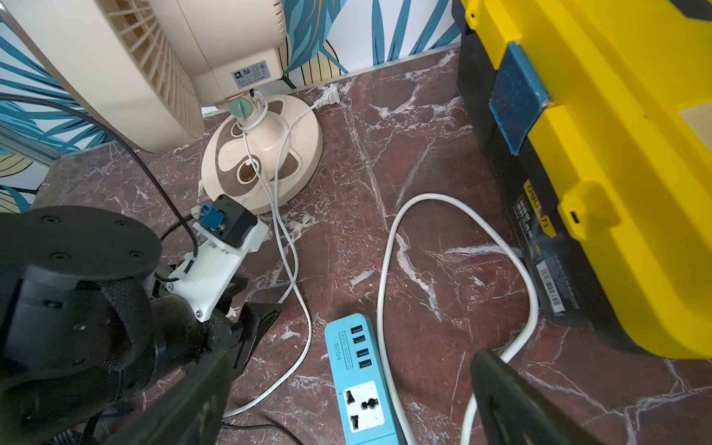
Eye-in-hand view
Would the gripper have to move left or right to meet the light-blue power strip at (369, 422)? -> From what I can see, right.
The white plug at (330, 98) left of the gripper? -> Yes.
How far do the arm's fingertips sit from the toolbox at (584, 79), in cm? -> 19.7cm from the fingertips.
